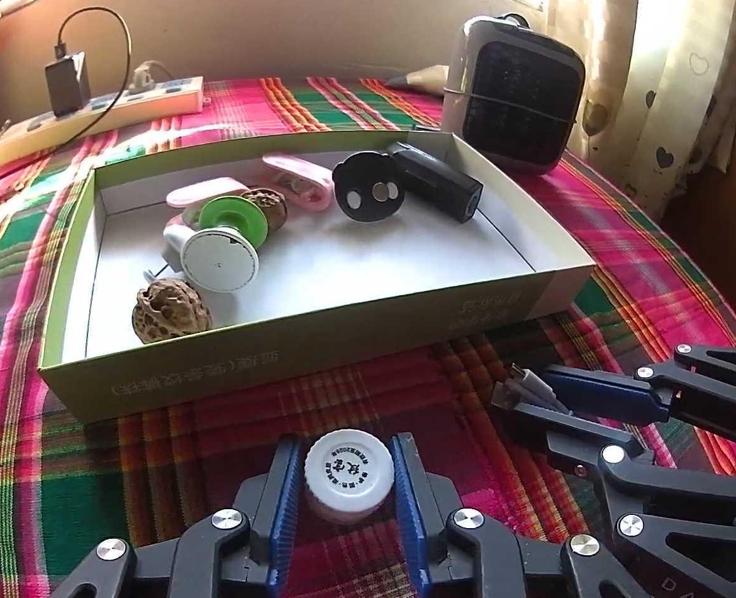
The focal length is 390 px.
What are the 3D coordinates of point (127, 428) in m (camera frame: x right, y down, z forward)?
(-0.087, 0.045, 0.115)

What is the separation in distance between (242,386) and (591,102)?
0.554 m

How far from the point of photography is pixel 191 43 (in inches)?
16.98

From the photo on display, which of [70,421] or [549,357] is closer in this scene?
[70,421]

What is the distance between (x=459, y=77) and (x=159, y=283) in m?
0.272

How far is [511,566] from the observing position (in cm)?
5.8

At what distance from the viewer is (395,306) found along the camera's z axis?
0.133 metres

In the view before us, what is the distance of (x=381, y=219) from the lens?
8.86 inches

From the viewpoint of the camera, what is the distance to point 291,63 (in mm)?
507

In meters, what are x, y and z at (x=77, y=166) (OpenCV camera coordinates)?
(-0.243, -0.123, 0.249)

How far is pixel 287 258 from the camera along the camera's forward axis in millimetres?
189

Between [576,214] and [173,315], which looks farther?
[576,214]

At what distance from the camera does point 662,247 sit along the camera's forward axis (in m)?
0.306

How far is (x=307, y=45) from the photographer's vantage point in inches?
19.51

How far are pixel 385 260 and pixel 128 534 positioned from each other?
16.8 cm

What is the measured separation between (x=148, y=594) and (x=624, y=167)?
1030 mm

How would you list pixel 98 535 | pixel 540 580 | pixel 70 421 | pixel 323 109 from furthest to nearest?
1. pixel 323 109
2. pixel 70 421
3. pixel 98 535
4. pixel 540 580

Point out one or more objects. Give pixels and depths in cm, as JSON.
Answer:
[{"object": "white bottle cap", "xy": [350, 471], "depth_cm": 10.3}, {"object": "green tray", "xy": [281, 365], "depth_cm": 13.1}]
